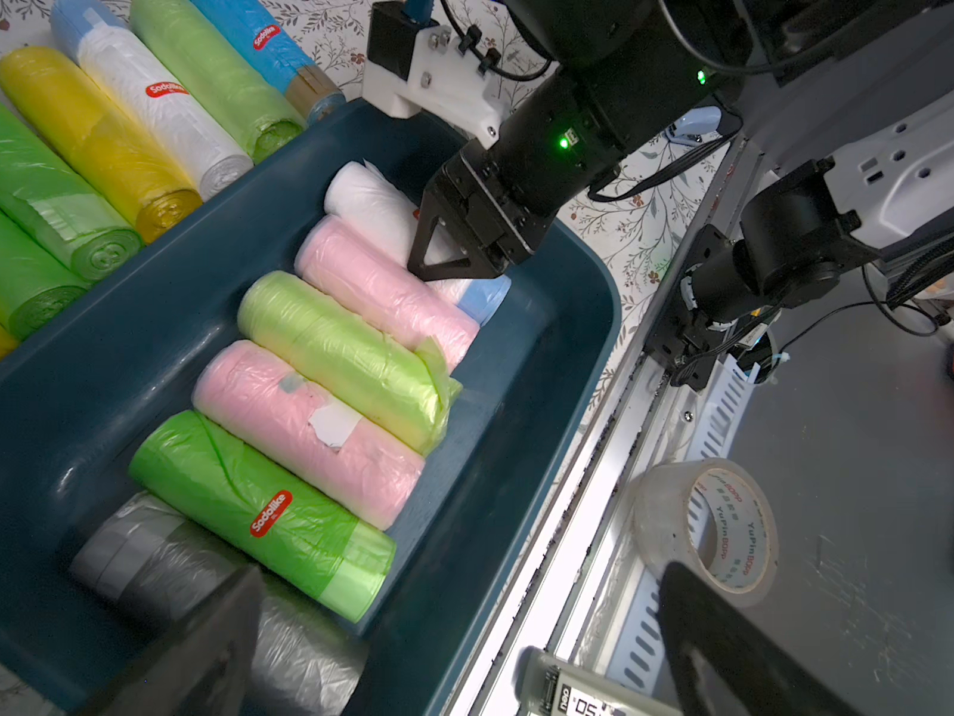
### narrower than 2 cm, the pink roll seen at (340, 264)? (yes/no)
No.

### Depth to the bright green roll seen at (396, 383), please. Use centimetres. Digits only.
24

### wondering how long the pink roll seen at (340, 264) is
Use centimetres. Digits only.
13

